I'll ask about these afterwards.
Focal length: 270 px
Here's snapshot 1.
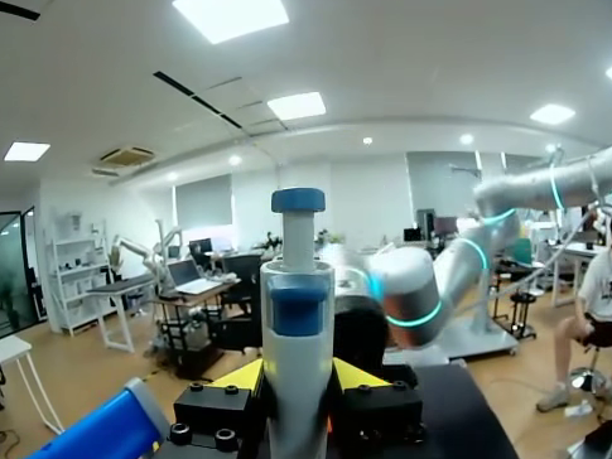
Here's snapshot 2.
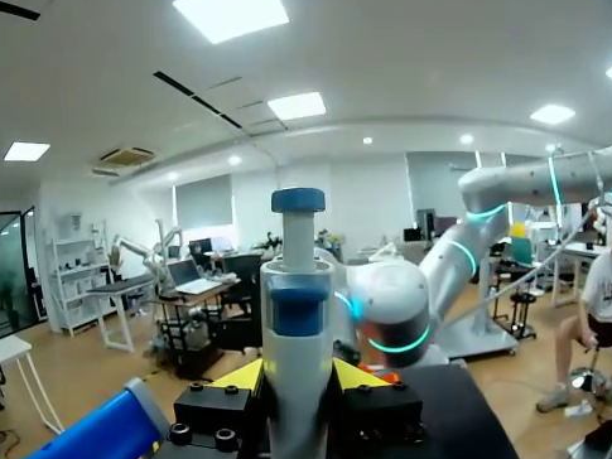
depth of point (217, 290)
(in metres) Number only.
2.14
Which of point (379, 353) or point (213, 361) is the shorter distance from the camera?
point (379, 353)
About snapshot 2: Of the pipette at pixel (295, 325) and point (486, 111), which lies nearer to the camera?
pipette at pixel (295, 325)
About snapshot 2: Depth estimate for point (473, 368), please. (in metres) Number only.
1.59
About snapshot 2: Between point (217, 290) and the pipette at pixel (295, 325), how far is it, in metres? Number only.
2.24
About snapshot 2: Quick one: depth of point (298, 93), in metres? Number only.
2.70
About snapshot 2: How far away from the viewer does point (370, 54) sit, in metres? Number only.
1.95
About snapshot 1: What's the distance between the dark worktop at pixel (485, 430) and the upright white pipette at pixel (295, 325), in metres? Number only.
0.58
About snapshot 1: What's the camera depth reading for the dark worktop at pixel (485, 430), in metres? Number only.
0.33
